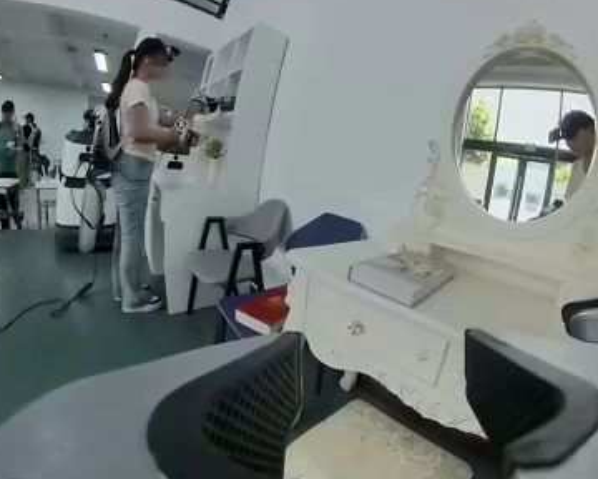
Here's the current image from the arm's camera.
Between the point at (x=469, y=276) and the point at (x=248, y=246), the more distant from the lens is the point at (x=248, y=246).
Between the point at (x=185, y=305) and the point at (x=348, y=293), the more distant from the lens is the point at (x=185, y=305).
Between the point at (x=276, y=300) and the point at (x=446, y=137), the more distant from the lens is the point at (x=276, y=300).
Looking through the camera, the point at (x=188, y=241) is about 62.8 inches away.
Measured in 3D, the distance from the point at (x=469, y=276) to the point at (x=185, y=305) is 65.1 inches.
